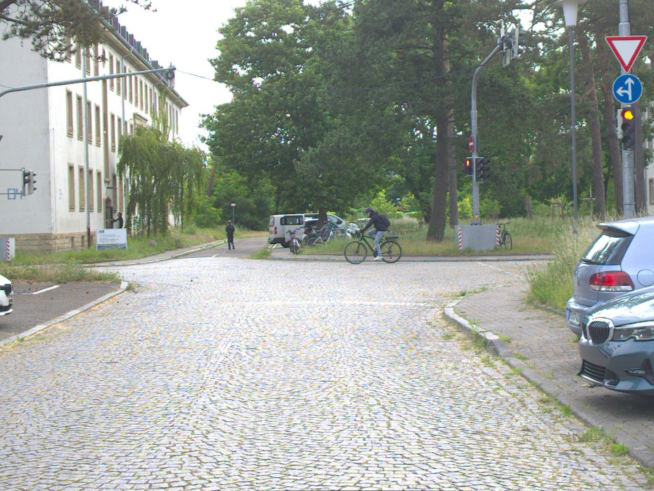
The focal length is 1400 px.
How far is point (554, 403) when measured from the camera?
11675 mm

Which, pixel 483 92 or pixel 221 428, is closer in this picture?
pixel 221 428

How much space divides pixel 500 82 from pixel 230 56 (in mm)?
21113

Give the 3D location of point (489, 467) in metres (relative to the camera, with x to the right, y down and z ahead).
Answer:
(1.00, 1.36, 8.63)

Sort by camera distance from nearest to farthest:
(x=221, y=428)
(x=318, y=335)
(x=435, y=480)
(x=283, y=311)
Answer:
1. (x=435, y=480)
2. (x=221, y=428)
3. (x=318, y=335)
4. (x=283, y=311)

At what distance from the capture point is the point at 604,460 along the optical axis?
915 cm

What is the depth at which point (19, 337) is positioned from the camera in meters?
19.7

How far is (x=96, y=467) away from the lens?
338 inches

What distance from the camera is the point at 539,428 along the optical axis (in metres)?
10.4

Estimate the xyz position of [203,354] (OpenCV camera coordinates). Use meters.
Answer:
(-1.39, 1.22, 15.81)

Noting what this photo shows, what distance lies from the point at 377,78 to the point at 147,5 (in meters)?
25.1

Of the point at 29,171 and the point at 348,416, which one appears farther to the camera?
the point at 29,171

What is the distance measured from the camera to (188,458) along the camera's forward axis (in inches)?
350

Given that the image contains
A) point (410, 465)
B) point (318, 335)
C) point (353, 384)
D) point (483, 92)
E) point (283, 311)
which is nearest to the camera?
point (410, 465)

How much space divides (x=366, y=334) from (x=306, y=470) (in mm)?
10127

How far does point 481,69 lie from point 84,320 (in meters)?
33.2

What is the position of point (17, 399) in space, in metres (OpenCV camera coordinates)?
(-2.69, 1.33, 12.22)

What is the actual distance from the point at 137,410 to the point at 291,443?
6.85 feet

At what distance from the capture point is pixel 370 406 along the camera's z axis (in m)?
11.4

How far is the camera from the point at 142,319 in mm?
21830

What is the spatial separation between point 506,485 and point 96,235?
62.8 m

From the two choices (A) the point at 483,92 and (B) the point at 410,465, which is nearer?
(B) the point at 410,465

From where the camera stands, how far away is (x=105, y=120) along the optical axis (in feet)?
242
